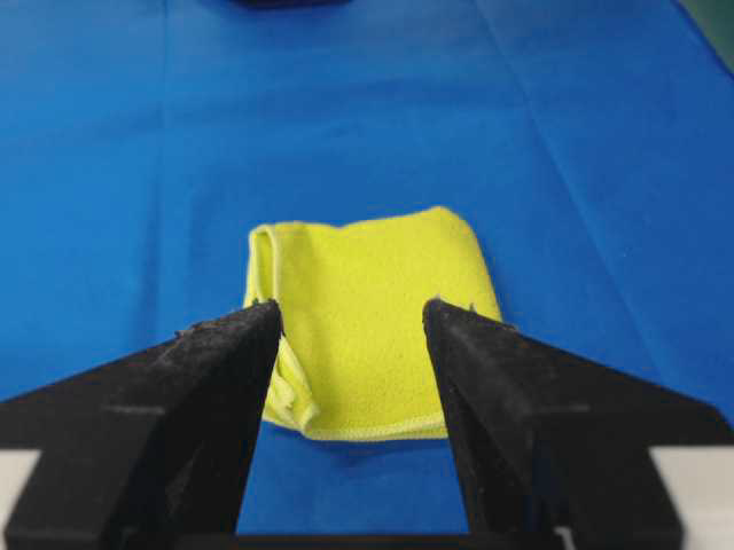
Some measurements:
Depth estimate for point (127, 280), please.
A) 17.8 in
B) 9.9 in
A
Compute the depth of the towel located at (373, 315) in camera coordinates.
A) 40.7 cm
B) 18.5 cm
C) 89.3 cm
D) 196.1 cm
A
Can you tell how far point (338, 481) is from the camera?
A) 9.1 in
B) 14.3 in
B
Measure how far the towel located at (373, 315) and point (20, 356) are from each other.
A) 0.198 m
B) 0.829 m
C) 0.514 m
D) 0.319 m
A
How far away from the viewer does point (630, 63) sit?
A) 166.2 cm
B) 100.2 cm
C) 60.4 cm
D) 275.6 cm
C
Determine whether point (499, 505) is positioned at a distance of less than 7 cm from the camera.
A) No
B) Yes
A
